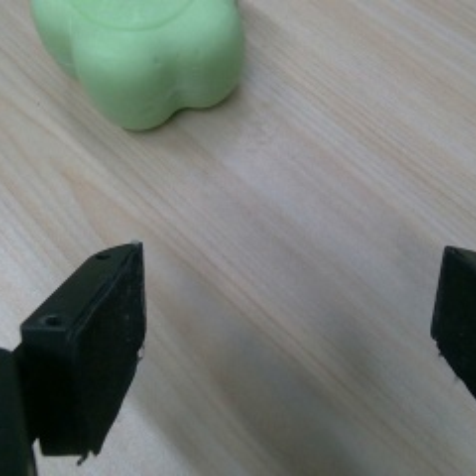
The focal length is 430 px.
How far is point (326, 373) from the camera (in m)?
0.128
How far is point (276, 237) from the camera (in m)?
0.140
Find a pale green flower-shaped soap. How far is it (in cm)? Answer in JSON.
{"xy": [153, 52], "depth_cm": 12.0}
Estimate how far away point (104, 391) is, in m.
0.073
